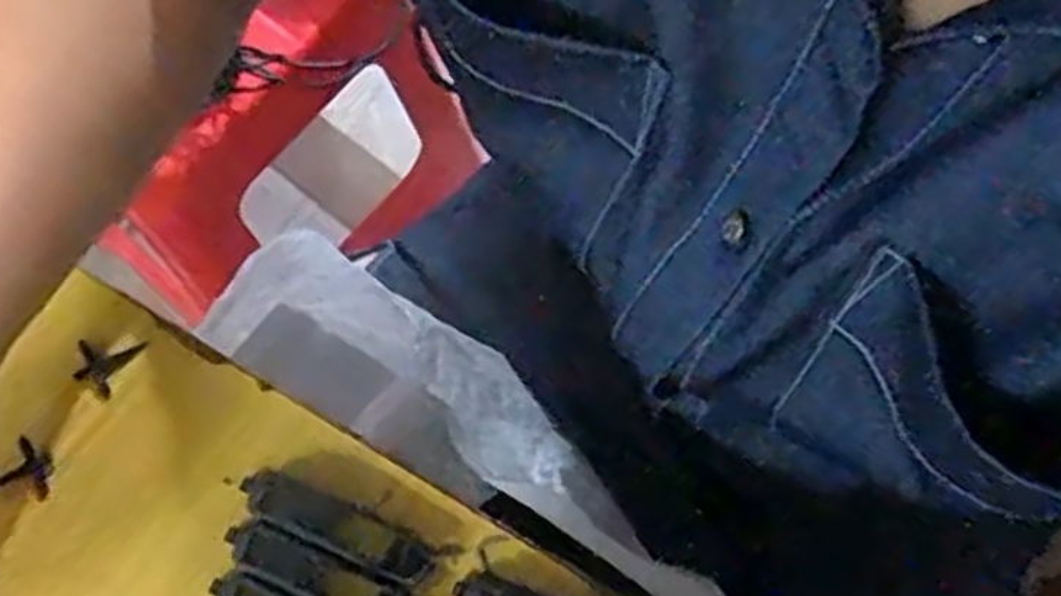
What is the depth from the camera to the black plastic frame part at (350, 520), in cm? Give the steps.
Edge pixels: (241, 482), (433, 569)
Real span across the view: about 7.7 cm
Apparent span = sqrt((433 - 241)^2 + (569 - 482)^2) = 211 px
Focal length: about 980 px
Depth = focal length * real span / apparent span = 980 * 7.7 / 211 = 35.8 cm
